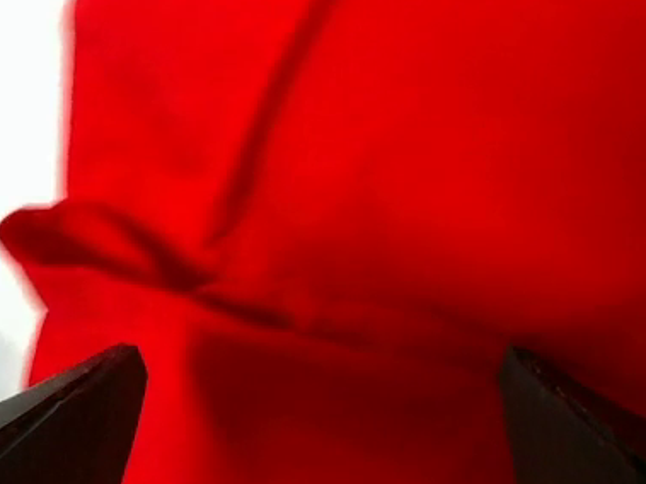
Pixel (580, 183) — depth? Use cm.
I'd say 13.1 cm.
In this image, is pixel (469, 445) over 33 cm away from the camera? Yes or no?
no
Guess how far pixel (219, 459) is from the lens. Use cm.
I'd say 18.3 cm.
